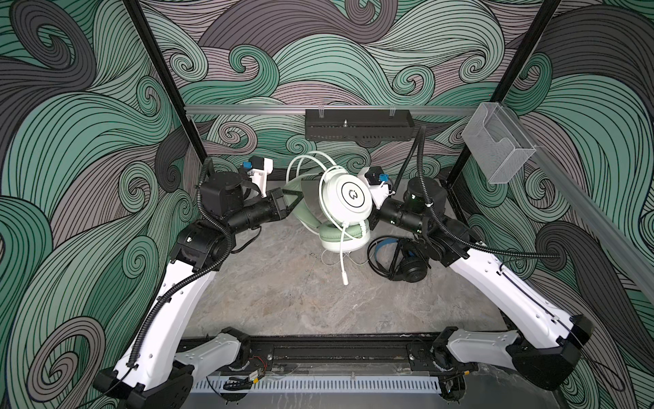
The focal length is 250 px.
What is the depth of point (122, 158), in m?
0.705
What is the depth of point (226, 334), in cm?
64.5
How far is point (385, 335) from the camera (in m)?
0.814
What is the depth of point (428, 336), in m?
0.819
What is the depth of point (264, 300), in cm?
86.5
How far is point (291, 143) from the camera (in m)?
1.134
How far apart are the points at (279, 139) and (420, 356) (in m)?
0.964
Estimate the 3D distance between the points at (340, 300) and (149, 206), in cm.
71.5
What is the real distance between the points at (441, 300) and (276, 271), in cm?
60.2
